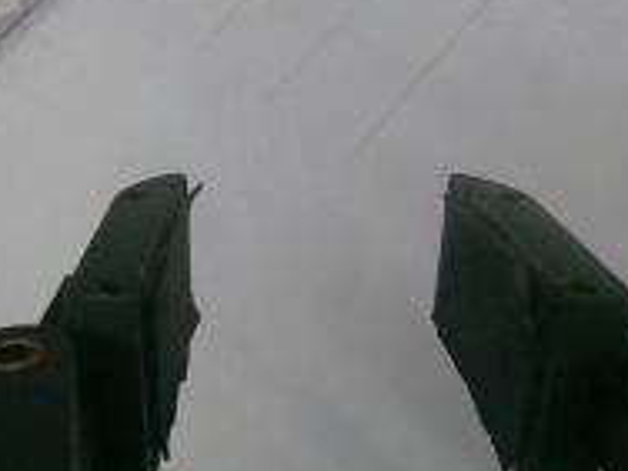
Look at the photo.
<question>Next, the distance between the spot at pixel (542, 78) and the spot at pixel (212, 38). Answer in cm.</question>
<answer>roughly 9.5cm</answer>
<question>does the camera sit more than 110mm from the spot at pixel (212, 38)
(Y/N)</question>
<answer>Y</answer>
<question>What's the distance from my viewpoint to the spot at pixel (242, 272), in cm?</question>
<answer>roughly 18.5cm</answer>
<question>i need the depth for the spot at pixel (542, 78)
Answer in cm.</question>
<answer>roughly 19.4cm</answer>
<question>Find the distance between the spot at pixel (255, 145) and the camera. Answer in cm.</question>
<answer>roughly 19.9cm</answer>
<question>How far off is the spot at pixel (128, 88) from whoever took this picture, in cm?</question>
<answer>roughly 21.4cm</answer>
